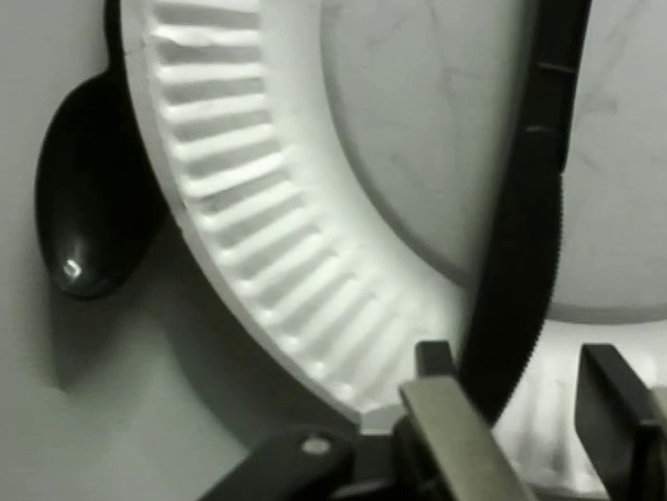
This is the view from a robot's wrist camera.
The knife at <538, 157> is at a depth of 7.1 inches.
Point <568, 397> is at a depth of 7.4 inches.
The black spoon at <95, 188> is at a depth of 7.8 inches.
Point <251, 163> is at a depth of 7.5 inches.
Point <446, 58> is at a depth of 7.4 inches.
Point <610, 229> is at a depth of 7.4 inches.
